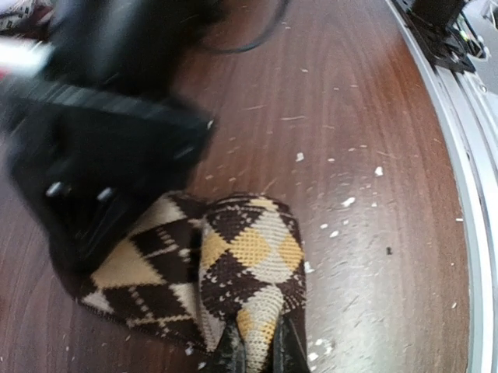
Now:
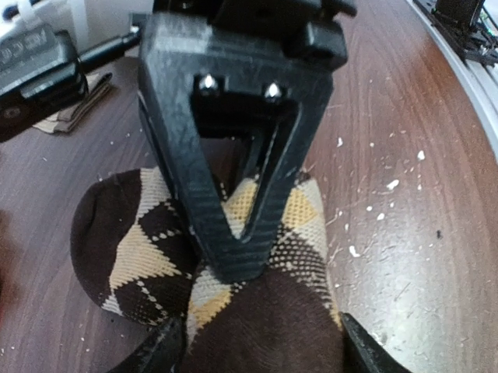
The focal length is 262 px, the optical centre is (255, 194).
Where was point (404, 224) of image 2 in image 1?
[356, 241]
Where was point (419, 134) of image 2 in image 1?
[379, 149]
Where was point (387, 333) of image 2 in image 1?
[336, 340]
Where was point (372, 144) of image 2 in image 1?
[331, 160]
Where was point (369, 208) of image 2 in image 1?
[324, 226]
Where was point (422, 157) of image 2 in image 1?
[379, 173]
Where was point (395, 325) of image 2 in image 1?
[344, 333]
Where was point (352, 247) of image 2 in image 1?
[307, 263]
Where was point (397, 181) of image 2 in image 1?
[352, 198]
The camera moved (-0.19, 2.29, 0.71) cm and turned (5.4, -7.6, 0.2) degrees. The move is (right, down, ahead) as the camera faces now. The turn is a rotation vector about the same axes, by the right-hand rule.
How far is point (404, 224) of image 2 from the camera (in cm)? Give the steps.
In image 1: (356, 241)
Lens distortion: too large to triangulate
Depth by eye ≈ 11.7 cm
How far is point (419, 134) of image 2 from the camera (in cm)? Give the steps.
In image 1: (379, 149)
Lens distortion: too large to triangulate
Depth by eye ≈ 14.6 cm
